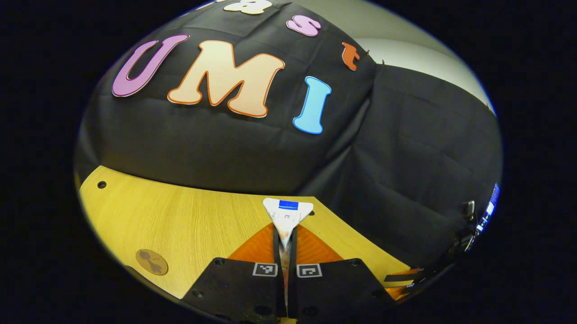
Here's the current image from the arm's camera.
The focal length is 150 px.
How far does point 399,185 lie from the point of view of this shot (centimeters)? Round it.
The depth of point 399,185 is 65 cm.
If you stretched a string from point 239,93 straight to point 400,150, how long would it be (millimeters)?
Measured point to point, point 239,93 and point 400,150 are 885 mm apart.
